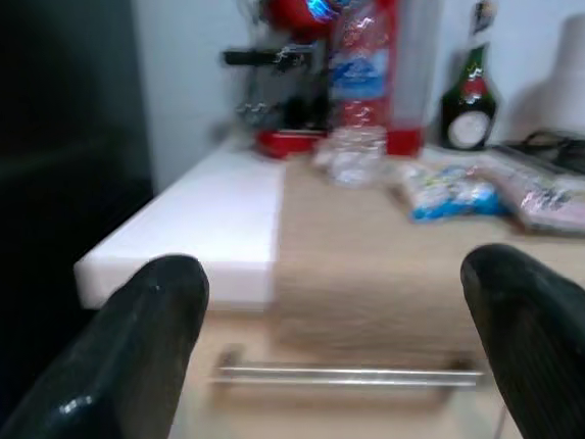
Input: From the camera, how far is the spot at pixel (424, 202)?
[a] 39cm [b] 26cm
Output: [a]
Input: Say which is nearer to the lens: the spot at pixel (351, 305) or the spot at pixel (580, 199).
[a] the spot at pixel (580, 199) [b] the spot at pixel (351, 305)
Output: [b]
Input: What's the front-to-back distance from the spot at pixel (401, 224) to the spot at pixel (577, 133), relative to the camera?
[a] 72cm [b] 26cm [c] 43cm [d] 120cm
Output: [b]
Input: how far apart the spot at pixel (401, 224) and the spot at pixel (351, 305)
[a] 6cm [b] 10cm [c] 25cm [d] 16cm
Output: [b]
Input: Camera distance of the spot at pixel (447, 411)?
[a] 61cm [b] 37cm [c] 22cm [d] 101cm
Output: [b]
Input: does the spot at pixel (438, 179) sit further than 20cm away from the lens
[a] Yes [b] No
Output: [a]
